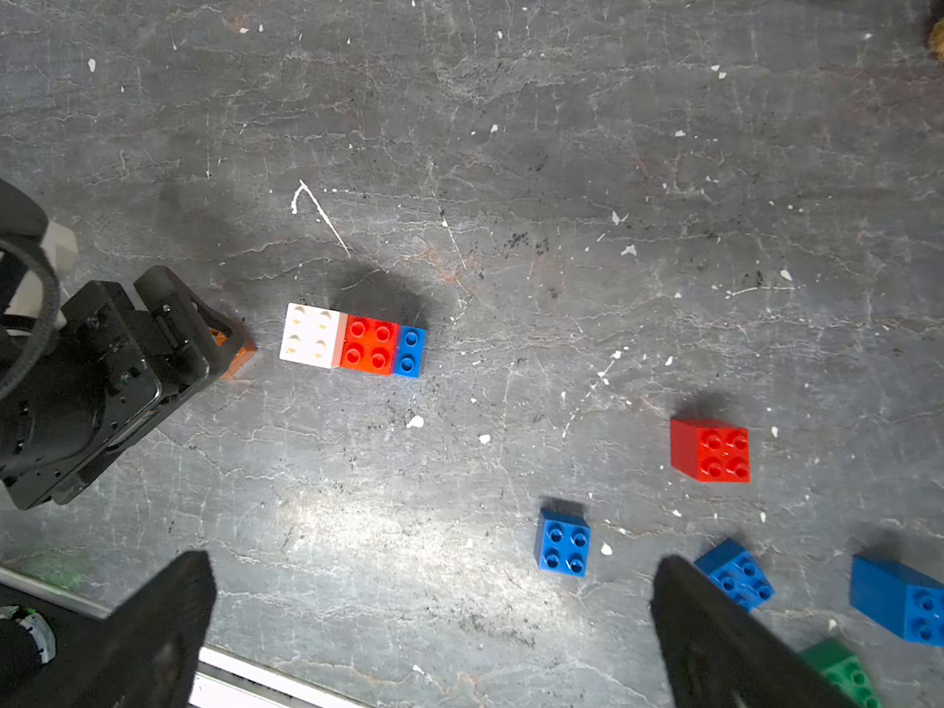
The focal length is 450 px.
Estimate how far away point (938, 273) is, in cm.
32.2
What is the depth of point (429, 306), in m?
0.338
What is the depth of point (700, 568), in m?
0.311
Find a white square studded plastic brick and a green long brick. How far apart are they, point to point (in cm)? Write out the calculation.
White square studded plastic brick: pixel (312, 326), depth ≈ 26.5 cm
Green long brick: pixel (831, 659), depth ≈ 30.0 cm
Offset across the image ≈ 39.5 cm
Depth offset = 30.0 - 26.5 = 3.5 cm
Distance = √(offset across the image² + depth offset²) = √(39.5² + 3.5²) = 39.7 cm
